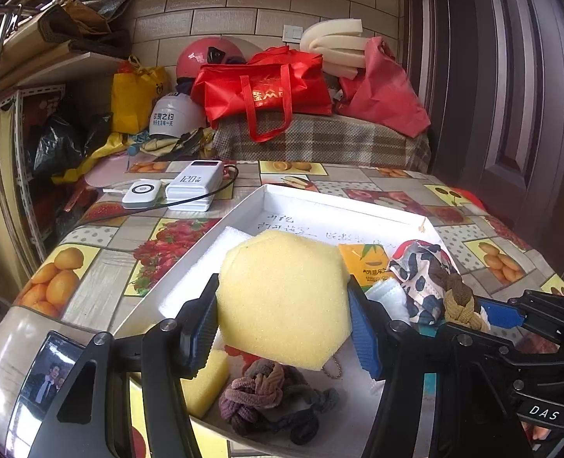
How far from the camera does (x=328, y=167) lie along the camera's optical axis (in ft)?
1.933

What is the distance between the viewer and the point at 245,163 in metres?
0.563

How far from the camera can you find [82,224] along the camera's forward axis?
268 millimetres

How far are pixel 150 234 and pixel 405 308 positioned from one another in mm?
293

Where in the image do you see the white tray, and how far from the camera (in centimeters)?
(254,209), 32.6 centimeters

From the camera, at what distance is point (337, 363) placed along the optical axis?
154 millimetres

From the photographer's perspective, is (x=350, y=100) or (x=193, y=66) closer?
(x=193, y=66)

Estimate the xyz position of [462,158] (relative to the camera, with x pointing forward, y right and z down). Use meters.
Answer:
(0.743, 0.738, -0.284)

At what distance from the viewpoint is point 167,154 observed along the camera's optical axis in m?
0.661

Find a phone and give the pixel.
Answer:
[48, 384]

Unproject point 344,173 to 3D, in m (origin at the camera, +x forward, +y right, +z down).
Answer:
(0.566, 0.154, -0.135)

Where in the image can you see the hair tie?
(456, 299)

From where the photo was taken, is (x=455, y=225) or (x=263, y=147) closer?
(x=455, y=225)

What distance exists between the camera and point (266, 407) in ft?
0.341

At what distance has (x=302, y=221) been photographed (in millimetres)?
339

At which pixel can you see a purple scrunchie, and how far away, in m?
[262, 396], 0.099 m

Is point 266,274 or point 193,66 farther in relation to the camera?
point 193,66

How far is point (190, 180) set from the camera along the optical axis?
1.145 feet

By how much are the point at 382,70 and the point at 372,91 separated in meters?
0.088

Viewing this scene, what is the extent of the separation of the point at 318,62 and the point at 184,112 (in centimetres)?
45.9

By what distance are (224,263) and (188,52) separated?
2.785 feet

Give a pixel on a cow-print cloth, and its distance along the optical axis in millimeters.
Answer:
(417,275), 150 millimeters

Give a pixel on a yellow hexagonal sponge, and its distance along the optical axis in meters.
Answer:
(283, 299), 0.098 meters
